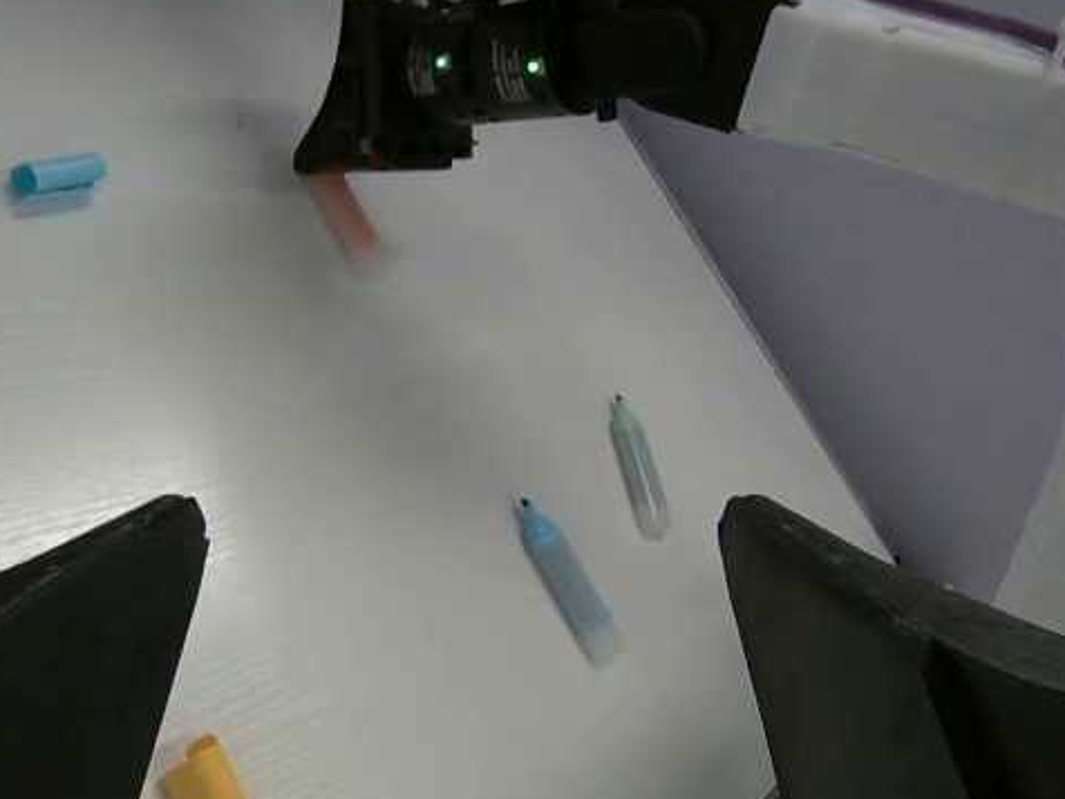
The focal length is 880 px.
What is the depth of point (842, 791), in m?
0.10
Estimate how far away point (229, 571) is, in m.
0.39
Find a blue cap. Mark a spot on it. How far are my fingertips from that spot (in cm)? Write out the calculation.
Where the fingertips would meet: pixel (459, 511), depth ≈ 14.9 cm
Blue cap: pixel (63, 173), depth ≈ 41.6 cm
Ahead = object depth - fingertip depth = 41.6 - 14.9 = 26.7 cm
Right of the fingertips ≈ -20.0 cm
Down from the fingertips ≈ -13.2 cm
Distance = √(ahead² + right² + down²) = √(26.7² + (-20.0)² + (-13.2)²) = 35.9 cm
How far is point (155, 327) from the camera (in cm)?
42.5
